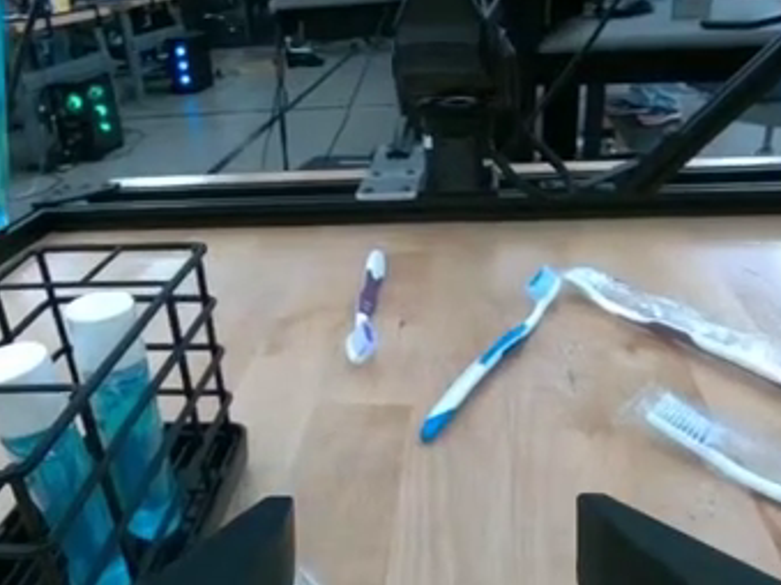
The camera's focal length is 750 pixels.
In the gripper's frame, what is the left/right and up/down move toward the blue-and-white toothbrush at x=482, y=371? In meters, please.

To center the blue-and-white toothbrush at x=482, y=371 on the tool axis, the gripper moves 0.051 meters to the right and 0.067 meters down.

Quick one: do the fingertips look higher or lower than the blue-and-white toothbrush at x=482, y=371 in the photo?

The fingertips are lower in the photo.

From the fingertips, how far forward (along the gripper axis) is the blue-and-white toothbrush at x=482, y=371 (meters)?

That'd be 0.268 meters.

